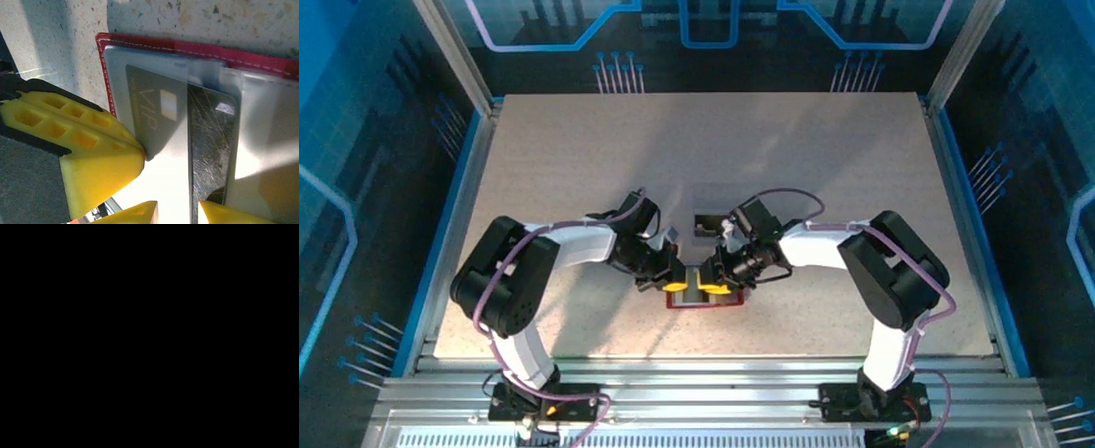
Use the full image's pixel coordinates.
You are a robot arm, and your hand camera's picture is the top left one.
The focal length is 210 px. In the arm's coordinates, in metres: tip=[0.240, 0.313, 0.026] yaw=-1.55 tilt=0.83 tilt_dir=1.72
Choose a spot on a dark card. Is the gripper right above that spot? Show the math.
Dark card: at (210, 140)
Where the gripper would land: (195, 198)
Error right in the image ≈ 0.007 m
Error up in the image ≈ 0.036 m
Image right, in the arm's axes = (cos(yaw), sin(yaw)) = (cos(-1.55), sin(-1.55)) = (0.021, -1.000)
Image up, in the arm's axes = (-sin(yaw), cos(yaw)) = (1.000, 0.021)
Move = error right × image right + error up × image up = 0.007 × (0.021, -1.000) + 0.036 × (1.000, 0.021) = (0.036, -0.006) m
Target = tip + move = (0.240, 0.313) + (0.036, -0.006) = (0.276, 0.307) m
Length of the move = √(0.036² + (-0.006)²) = 0.036 m
Lined up (within 0.02 m)? 0.036 ≥ 0.02, so no
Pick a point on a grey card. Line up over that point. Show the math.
Grey card: at (150, 124)
Where the gripper would land: (195, 198)
Error right in the image ≈ -0.027 m
Error up in the image ≈ 0.030 m
Image right, in the arm's axes = (cos(yaw), sin(yaw)) = (cos(-1.55), sin(-1.55)) = (0.021, -1.000)
Image up, in the arm's axes = (-sin(yaw), cos(yaw)) = (1.000, 0.021)
Move = error right × image right + error up × image up = -0.027 × (0.021, -1.000) + 0.030 × (1.000, 0.021) = (0.029, 0.028) m
Target = tip + move = (0.240, 0.313) + (0.029, 0.028) = (0.269, 0.341) m
Length of the move = √(0.029² + 0.028²) = 0.040 m
Lined up already (within 0.02 m)? 0.040 ≥ 0.02, so no
